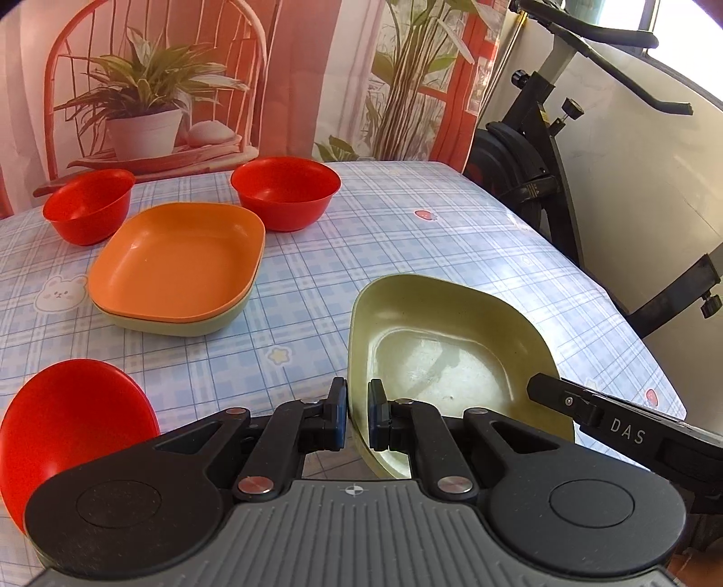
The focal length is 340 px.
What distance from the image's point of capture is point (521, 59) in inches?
32.27

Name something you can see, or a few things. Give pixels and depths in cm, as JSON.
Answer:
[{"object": "green plate", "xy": [445, 357], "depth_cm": 19.7}]

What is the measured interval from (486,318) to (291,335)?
0.14 metres

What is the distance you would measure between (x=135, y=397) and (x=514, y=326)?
234mm

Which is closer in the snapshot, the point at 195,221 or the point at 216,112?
the point at 195,221

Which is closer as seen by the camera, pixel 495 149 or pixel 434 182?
pixel 434 182

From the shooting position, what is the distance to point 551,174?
2.159 feet

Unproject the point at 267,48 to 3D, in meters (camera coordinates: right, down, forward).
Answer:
(-0.146, -0.432, 0.432)

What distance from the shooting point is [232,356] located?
0.23 m

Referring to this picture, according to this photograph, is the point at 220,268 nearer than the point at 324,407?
No

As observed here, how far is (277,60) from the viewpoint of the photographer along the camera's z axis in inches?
18.09

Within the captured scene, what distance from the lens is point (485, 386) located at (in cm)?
19.2

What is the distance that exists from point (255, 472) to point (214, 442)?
17 millimetres

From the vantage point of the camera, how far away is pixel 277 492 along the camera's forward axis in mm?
56

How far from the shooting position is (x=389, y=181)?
1.571ft

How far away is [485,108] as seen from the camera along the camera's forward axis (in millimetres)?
964

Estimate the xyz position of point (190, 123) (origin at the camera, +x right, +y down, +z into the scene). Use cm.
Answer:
(-28.6, -31.8, 48.0)

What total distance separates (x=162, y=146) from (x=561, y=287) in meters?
0.66
